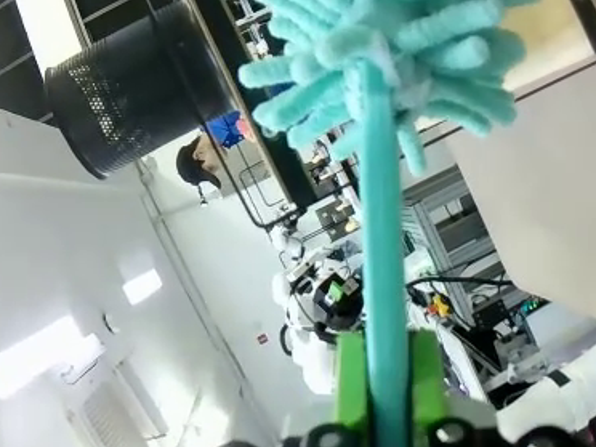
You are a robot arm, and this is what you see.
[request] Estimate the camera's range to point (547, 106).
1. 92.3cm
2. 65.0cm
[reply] 2
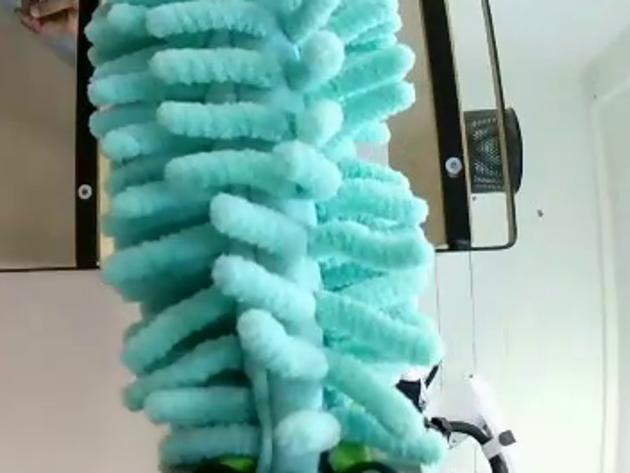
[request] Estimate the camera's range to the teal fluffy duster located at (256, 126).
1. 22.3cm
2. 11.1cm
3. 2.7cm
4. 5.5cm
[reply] 2
